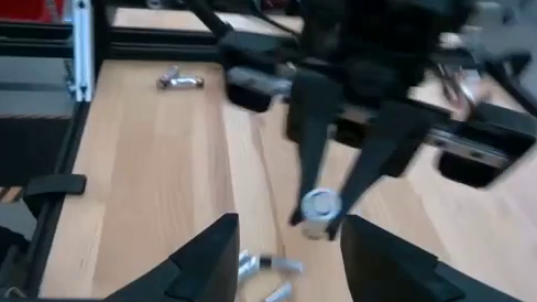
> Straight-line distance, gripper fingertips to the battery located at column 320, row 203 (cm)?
5 cm.
